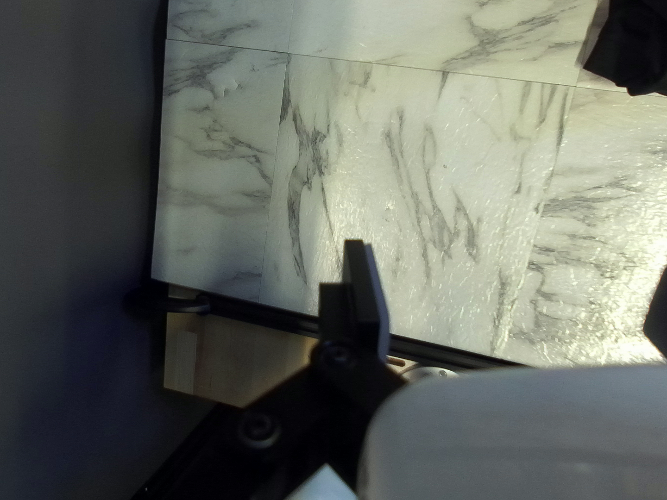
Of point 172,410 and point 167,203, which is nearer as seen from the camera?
point 167,203

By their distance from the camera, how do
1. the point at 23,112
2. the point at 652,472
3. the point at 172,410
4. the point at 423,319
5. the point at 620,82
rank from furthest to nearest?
the point at 172,410
the point at 423,319
the point at 620,82
the point at 23,112
the point at 652,472

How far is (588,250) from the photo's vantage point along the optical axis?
0.56 metres

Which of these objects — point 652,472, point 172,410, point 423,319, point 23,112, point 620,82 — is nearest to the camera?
point 652,472

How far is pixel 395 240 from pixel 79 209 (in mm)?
363

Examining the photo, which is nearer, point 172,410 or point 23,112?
point 23,112

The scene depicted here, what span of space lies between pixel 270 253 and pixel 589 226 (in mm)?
362

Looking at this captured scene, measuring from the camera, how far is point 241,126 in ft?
1.99

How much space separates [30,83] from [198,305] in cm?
31.5

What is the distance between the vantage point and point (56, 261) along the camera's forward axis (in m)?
0.53

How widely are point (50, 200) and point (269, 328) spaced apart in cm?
30.1

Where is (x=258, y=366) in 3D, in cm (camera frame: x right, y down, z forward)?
(-10.4, 16.0, 67.9)

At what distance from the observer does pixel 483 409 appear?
2.84 inches

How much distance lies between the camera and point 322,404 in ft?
0.32

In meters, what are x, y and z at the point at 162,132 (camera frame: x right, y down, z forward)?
(-0.218, -0.149, 0.628)

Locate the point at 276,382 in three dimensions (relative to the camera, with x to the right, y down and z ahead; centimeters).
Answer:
(-7.8, 18.1, 67.8)

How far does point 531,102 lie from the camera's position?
0.54 m

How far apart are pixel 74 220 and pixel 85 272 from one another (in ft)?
0.23

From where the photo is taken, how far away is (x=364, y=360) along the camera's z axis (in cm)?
10.1

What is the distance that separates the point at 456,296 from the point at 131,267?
0.42m

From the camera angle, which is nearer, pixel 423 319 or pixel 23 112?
pixel 23 112

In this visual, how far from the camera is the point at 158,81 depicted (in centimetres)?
61.7

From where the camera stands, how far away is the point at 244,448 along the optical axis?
0.09 m
